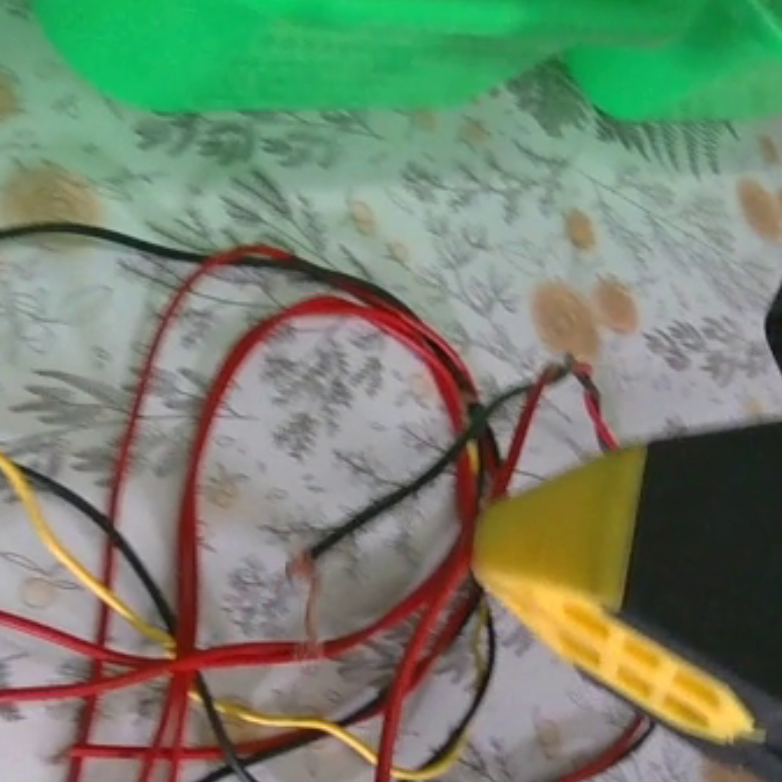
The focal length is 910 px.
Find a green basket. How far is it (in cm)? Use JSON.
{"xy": [170, 38], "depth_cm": 24.5}
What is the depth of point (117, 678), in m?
0.225
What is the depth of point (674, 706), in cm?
17.1
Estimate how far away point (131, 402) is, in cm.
26.4
